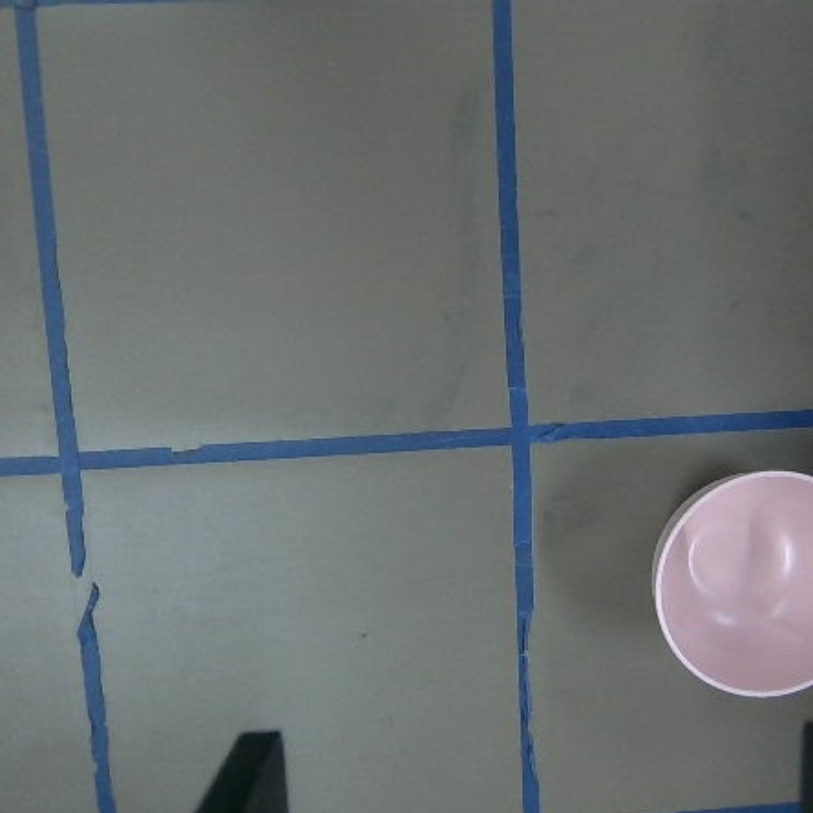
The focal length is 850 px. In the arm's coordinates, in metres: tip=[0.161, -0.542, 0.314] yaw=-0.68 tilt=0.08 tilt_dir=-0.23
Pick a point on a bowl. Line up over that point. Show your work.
Bowl: at (766, 558)
Spot straight below the gripper: (459, 508)
Offset right in the picture ≈ 0.173 m
Offset up in the picture ≈ -0.034 m
Picture right, in the arm's axes = (cos(yaw), sin(yaw)) = (cos(-0.68), sin(-0.68)) = (0.778, -0.629)
Picture up, in the arm's axes = (-sin(yaw), cos(yaw)) = (0.629, 0.778)
Move = offset right · picture right + offset up · picture up = 0.173 · (0.778, -0.629) + (-0.034) · (0.629, 0.778) = (0.113, -0.135) m
Goal = tip + move = (0.161, -0.542) + (0.113, -0.135) = (0.274, -0.677) m
Distance to move = √(0.113² + (-0.135)²) = 0.176 m
Lined up already (within 0.02 m)? 0.176 ≥ 0.02, so no
